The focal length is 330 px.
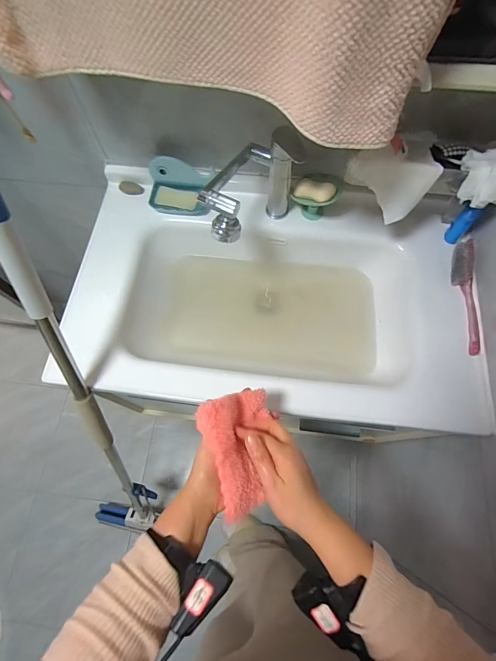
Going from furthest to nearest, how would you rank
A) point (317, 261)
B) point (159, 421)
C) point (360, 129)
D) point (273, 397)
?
point (159, 421), point (317, 261), point (273, 397), point (360, 129)

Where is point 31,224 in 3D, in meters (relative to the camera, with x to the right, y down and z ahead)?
(-0.739, -0.363, 1.129)

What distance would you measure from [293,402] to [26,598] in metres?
1.19

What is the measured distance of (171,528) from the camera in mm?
369

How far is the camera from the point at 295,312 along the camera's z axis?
2.571 ft

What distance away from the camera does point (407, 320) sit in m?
0.68

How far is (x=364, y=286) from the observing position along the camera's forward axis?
2.390ft

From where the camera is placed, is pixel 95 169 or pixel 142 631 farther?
pixel 95 169

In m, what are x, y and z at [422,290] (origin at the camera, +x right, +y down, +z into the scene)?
(0.352, -0.081, 0.667)

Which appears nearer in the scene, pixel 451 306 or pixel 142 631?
pixel 142 631

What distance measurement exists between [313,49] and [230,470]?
1.521 feet

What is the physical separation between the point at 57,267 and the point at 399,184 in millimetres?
1221

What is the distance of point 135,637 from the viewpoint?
30.7 centimetres

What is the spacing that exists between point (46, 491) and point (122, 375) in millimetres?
961

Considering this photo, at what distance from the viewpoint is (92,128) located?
0.68 metres

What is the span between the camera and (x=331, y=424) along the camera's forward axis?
0.82 m

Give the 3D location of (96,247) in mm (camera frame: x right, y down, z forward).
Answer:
(-322, -177, 701)

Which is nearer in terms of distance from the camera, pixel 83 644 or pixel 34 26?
pixel 83 644

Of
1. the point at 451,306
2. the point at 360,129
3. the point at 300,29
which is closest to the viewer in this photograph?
the point at 300,29

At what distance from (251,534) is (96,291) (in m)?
0.95

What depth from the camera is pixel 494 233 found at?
599mm

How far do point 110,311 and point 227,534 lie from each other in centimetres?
89.4

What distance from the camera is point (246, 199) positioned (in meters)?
0.73
